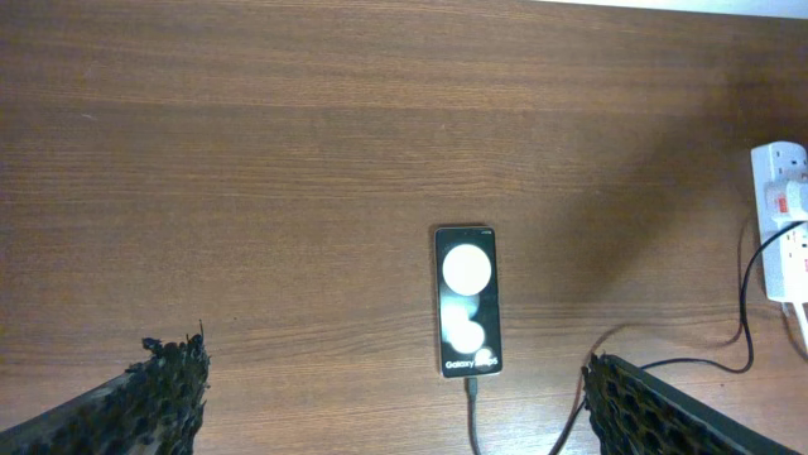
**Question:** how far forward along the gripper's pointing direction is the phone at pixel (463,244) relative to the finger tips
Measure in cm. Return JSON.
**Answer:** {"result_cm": 33.8}

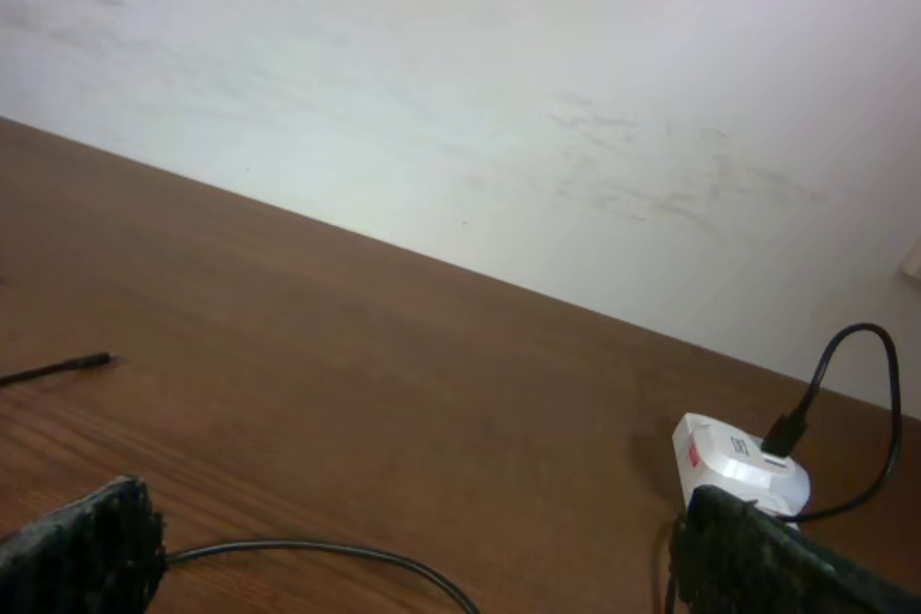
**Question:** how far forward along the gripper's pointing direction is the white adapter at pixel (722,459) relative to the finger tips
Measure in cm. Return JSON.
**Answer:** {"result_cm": 19.6}

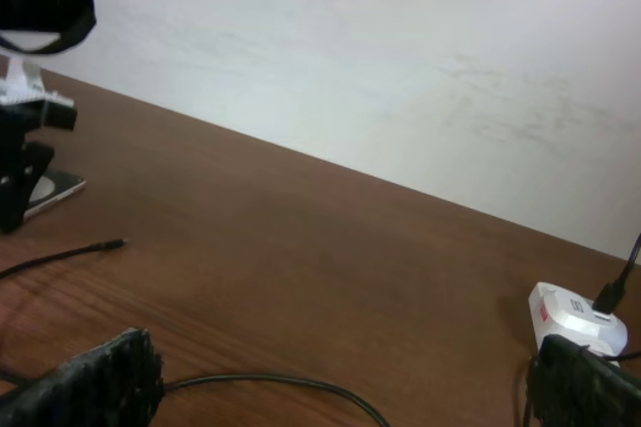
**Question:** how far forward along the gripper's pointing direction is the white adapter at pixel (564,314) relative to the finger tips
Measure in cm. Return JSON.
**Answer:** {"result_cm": 19.7}

